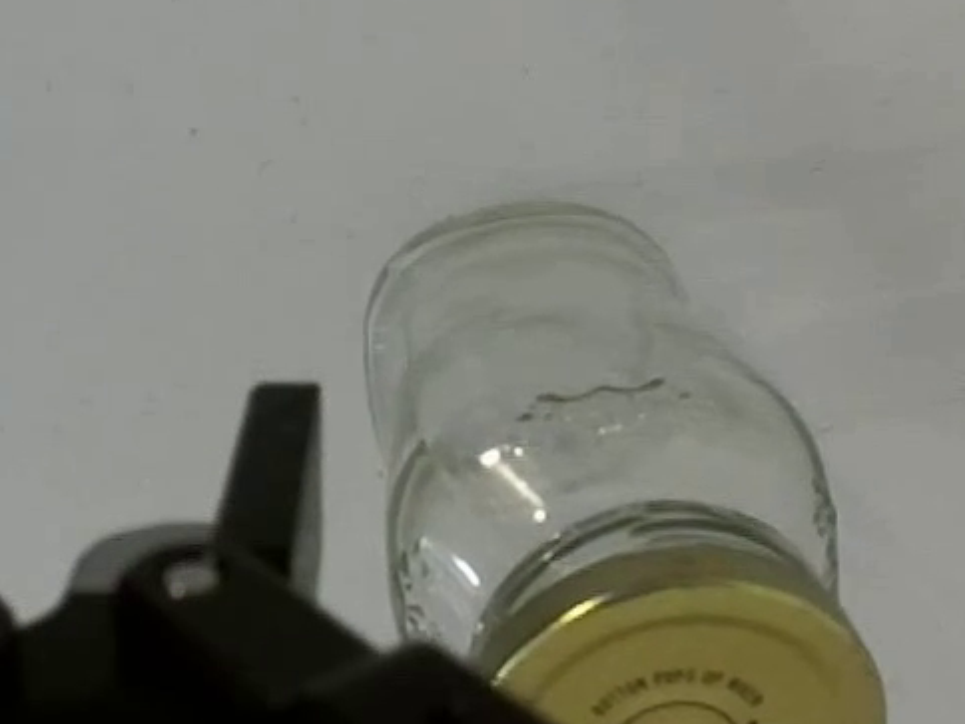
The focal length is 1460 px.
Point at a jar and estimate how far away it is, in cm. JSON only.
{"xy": [613, 527], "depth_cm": 22.9}
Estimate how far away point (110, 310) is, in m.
0.376
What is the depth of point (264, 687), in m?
0.099
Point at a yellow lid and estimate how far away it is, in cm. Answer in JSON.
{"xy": [684, 653], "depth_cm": 21.7}
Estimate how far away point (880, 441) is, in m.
0.409
